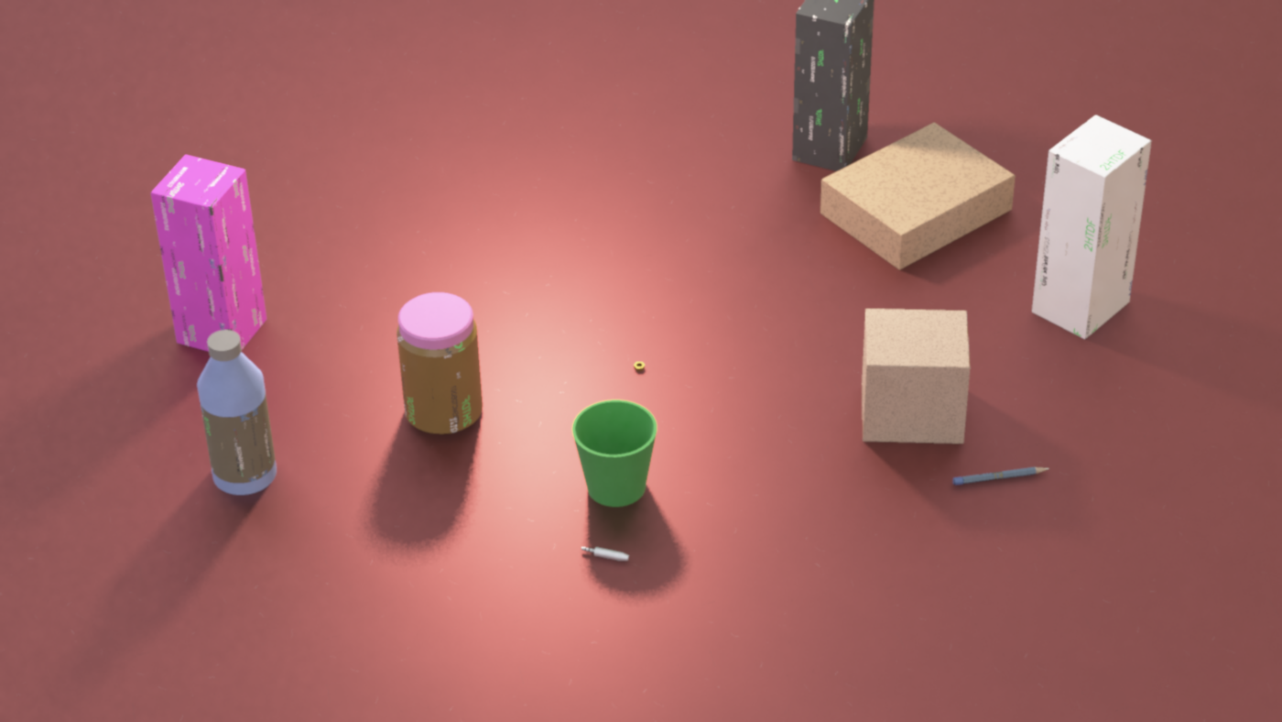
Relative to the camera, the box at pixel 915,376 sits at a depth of 2.49 metres.
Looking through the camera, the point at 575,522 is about 2.47 metres away.
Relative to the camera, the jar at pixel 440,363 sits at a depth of 2.50 metres.
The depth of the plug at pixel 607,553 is 2.43 metres.
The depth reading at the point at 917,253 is 2.75 metres.
